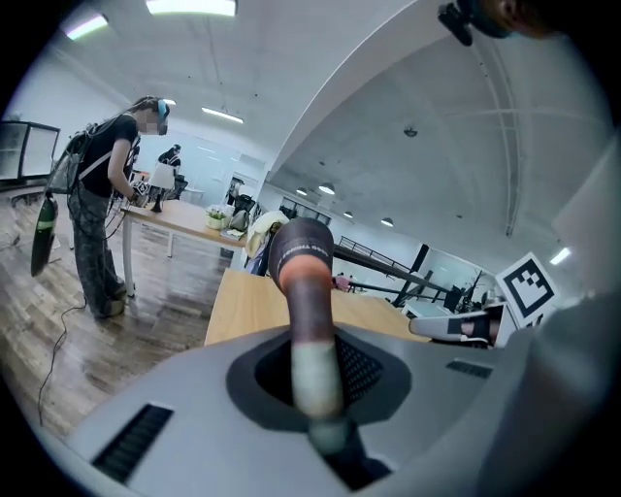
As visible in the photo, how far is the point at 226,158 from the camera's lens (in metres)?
3.706

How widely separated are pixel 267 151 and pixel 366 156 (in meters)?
3.066

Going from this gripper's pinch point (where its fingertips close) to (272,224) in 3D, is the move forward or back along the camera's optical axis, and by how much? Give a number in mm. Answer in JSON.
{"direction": "forward", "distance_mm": 632}

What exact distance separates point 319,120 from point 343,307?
1810mm

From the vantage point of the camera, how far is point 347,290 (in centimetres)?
108.2

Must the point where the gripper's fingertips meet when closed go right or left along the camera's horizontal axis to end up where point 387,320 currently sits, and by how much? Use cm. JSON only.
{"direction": "right", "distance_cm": 44.2}

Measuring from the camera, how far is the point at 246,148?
12.573 ft

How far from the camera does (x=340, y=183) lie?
5.853m

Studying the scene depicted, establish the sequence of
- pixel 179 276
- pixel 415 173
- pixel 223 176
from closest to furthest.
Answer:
pixel 179 276 < pixel 415 173 < pixel 223 176

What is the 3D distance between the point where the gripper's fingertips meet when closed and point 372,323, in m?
0.711

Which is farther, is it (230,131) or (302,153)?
(302,153)

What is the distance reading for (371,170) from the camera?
4016 mm

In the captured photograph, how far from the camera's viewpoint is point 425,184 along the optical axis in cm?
331.9

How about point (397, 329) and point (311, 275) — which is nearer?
point (311, 275)

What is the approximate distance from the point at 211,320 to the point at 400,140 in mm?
3852

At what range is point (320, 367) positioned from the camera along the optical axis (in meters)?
0.069

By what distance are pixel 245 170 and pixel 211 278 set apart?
4090mm

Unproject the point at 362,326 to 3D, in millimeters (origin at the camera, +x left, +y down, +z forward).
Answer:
(-237, 359, 607)

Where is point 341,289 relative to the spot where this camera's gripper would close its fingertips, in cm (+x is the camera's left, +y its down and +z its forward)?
(-20.2, 23.3, 88.3)

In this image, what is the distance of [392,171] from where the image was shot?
139.61 inches

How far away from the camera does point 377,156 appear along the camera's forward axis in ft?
10.693

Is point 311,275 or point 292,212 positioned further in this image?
point 292,212

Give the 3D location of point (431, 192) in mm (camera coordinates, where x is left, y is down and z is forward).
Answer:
(-3600, -1698, 3478)

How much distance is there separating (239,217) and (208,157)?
4.202 meters

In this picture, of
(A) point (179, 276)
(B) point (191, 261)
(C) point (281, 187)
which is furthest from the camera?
(C) point (281, 187)

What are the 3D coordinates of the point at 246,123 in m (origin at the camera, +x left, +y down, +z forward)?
(1.948, -3.813, 3.392)

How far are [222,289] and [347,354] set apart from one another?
530mm
